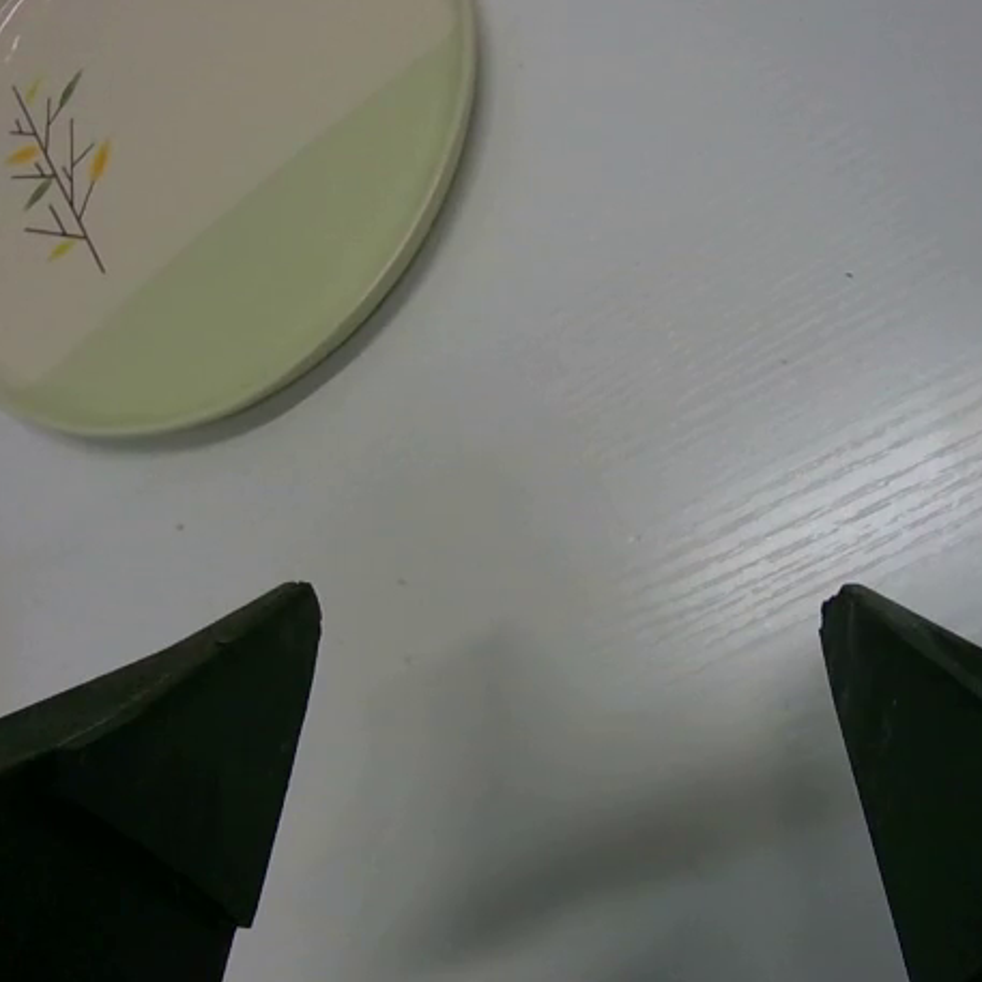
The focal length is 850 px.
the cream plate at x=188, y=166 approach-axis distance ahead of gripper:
16.8 cm
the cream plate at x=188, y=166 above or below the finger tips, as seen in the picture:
above
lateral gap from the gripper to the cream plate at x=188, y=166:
12.0 cm left
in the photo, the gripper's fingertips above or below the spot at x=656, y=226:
below
